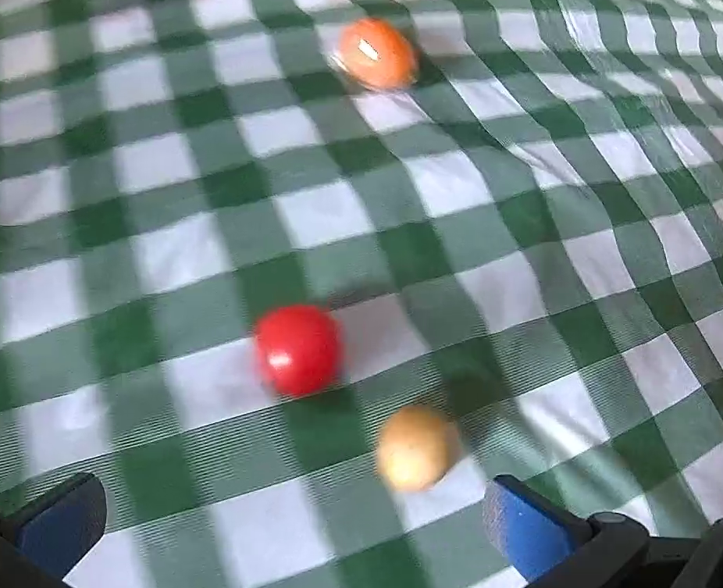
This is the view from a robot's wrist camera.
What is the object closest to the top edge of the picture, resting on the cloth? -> An orange, rounded object in clear wrapping
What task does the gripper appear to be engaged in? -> The gripper appears to be positioned to pick up one of the small round objects.
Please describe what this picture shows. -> The picture shows three small rounded objects, coloured red, tan and orange, on a green and white checked cloth, with the two fingers of a gripper visible at the lower edge.
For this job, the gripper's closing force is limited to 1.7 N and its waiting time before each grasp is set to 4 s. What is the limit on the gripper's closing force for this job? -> 1.7 N
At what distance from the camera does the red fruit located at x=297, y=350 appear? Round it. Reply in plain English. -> Looks like 19 centimeters.
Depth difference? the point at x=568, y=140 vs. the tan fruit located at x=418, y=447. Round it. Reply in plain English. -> The point at x=568, y=140 is farther by 11 centimeters.
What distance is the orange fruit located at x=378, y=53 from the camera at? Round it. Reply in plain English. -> It's about 28 centimeters away.
